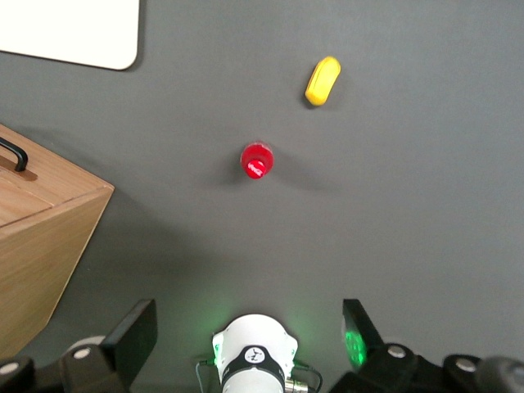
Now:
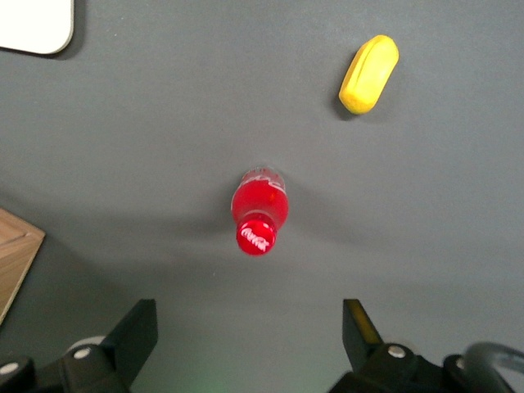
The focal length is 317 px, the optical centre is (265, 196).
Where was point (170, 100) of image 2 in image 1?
[198, 97]
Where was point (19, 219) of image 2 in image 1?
[98, 177]
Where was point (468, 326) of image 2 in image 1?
[396, 245]
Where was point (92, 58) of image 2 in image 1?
[147, 71]
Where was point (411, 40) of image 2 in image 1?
[350, 58]
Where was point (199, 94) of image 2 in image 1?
[216, 94]
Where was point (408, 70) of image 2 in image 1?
[349, 77]
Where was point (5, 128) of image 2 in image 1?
[90, 117]
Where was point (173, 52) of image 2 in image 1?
[199, 67]
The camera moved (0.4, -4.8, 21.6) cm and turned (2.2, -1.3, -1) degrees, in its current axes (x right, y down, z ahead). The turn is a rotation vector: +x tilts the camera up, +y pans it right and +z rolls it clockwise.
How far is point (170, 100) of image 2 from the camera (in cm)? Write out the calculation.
Match in image 1: (198, 97)
Lens distortion: small
Corrected for the turn = (198, 97) rotated by (-2.2, 1.3, 1) degrees = (208, 110)
Shift in x = 208 - 170 = 38 px
Pixels from centre = 208 - 265 = -57 px
Depth = (focal length * move right - pixels from centre * move ahead) / shift = (317 * 0.4 - (-57) * 21.6) / 38 = (126.8 - (-1231.2)) / 38 = 1358 / 38 = 35.7 cm
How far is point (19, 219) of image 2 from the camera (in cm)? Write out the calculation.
Match in image 1: (98, 177)
Lens distortion: small
Corrected for the turn = (98, 177) rotated by (-2.2, 1.3, 1) degrees = (108, 187)
Shift in x = 108 - 19 = 89 px
Pixels from centre = 108 - 265 = -157 px
Depth = (focal length * move right - pixels from centre * move ahead) / shift = (317 * 0.4 - (-157) * 21.6) / 89 = (126.8 - (-3391.2)) / 89 = 3518 / 89 = 39.5 cm
